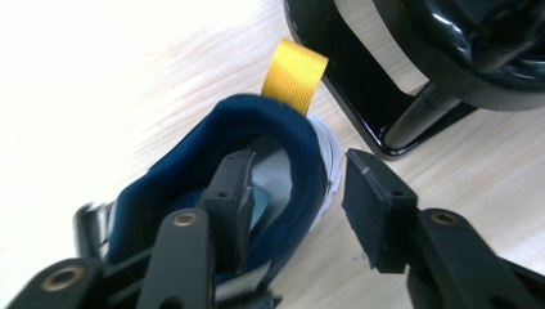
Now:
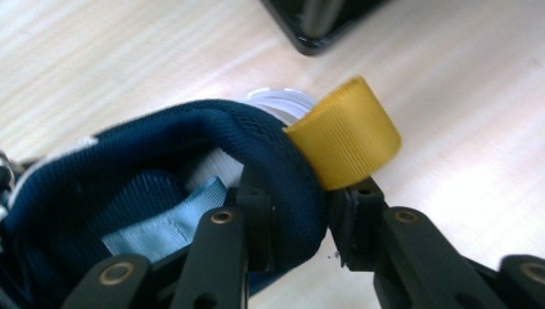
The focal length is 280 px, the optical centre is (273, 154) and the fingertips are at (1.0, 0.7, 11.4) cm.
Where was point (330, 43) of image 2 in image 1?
[405, 152]
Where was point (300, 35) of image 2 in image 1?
[379, 143]
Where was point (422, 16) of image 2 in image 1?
[487, 133]
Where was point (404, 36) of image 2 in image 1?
[470, 150]
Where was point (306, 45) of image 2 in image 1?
[383, 151]
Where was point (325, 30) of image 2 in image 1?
[406, 143]
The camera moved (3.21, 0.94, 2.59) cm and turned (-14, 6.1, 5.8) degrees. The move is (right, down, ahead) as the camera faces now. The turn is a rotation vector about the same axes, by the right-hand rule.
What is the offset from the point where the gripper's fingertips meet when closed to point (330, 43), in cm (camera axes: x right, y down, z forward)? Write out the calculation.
Same point in image 1: (405, 152)
Lens distortion: small
Corrected for the turn = (405, 152) rotated by (14, -6.1, -5.8) degrees = (370, 72)
Shift in x = 370 - 330 = 40 px
Pixels from centre = 370 - 273 = 97 px
Depth = (focal length · move right - pixels from centre · move ahead) / shift = (280 · 3.21 - 97 · 2.59) / 40 = (898.8 - 251.23) / 40 = 647.57 / 40 = 16.2 cm
Right of the camera = (x - centre x) · depth / focal length = (330 - 273) · 16.2 / 280 = 3.3 cm
Down from the camera = (y - centre y) · depth / focal length = (43 - 154) · 16.2 / 280 = -6.4 cm
From the fingertips = (right, down, depth) - fingertips = (3.3, -6.4, 16.2) - (1.0, 0.7, 11.4) = (2.3, -7.1, 4.8) cm
Between the fingers? no
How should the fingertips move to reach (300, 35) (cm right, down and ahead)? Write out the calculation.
Same point in image 1: (379, 143)
Lens distortion: small
Corrected for the turn = (379, 143) rotated by (14, -6.1, -5.8) degrees = (345, 65)
Shift in x = 345 - 300 = 45 px
Pixels from centre = 345 - 273 = 72 px
Depth = (focal length · move right - pixels from centre · move ahead) / shift = (280 · 3.21 - 72 · 2.59) / 45 = (898.8 - 186.48) / 45 = 712.32 / 45 = 15.8 cm
Right of the camera = (x - centre x) · depth / focal length = (300 - 273) · 15.8 / 280 = 1.5 cm
Down from the camera = (y - centre y) · depth / focal length = (35 - 154) · 15.8 / 280 = -6.7 cm
From the fingertips = (right, down, depth) - fingertips = (1.5, -6.7, 15.8) - (1.0, 0.7, 11.4) = (0.5, -7.4, 4.4) cm
Between the fingers? no
